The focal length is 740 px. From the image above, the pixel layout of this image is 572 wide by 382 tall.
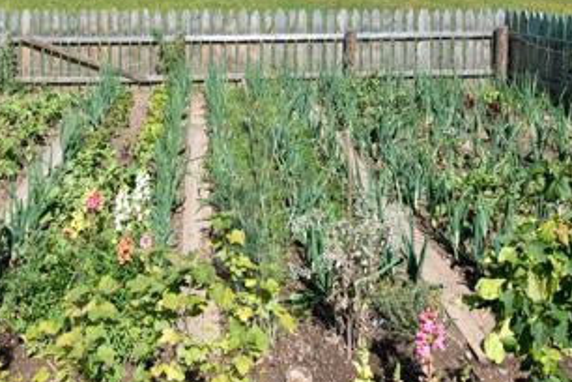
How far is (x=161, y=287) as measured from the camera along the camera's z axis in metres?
2.38

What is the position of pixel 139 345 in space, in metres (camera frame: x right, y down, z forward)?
(-0.47, 0.49, 2.35)

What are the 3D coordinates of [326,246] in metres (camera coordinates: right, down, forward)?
(0.22, 0.30, 4.22)

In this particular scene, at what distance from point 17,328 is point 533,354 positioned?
8.81ft

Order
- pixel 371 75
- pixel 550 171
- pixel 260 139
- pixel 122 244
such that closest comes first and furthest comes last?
pixel 550 171, pixel 122 244, pixel 260 139, pixel 371 75

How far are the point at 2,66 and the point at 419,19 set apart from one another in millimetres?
6731

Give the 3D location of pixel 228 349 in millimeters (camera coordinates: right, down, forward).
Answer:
(-179, 485, 2322)

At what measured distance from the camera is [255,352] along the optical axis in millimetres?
2438

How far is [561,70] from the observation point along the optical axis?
33.5ft

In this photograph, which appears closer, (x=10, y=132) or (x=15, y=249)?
(x=15, y=249)

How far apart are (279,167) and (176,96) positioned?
7.22ft

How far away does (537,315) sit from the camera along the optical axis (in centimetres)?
249

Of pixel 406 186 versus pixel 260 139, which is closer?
pixel 406 186

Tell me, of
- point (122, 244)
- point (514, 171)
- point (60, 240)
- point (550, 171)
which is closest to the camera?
point (550, 171)

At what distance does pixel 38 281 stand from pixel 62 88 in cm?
787

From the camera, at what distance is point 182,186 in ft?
21.5

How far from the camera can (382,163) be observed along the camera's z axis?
634 centimetres

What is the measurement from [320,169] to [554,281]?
13.0 feet

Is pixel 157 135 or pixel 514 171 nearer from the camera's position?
pixel 514 171

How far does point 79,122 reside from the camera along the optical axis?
7306 millimetres

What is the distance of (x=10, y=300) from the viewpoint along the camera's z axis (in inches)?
161

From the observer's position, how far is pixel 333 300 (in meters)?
4.35

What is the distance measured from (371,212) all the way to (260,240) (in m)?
0.88
